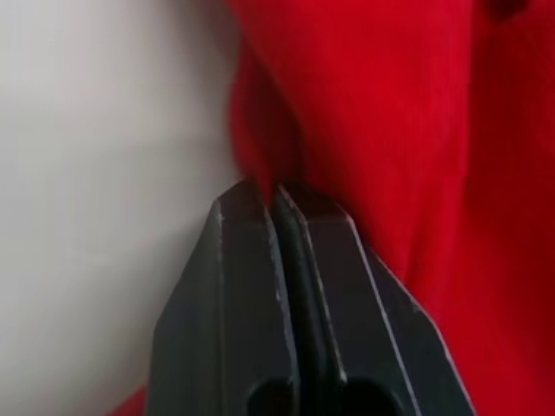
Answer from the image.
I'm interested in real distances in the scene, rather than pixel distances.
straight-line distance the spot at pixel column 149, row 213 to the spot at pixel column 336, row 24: 4 cm.
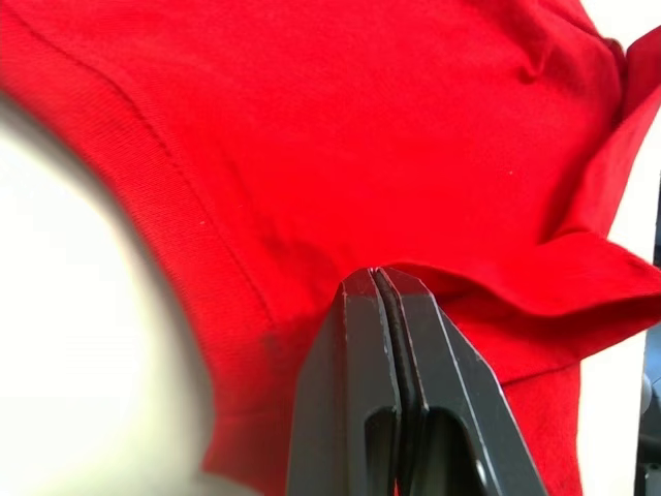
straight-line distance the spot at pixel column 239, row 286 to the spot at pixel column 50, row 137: 5 cm.
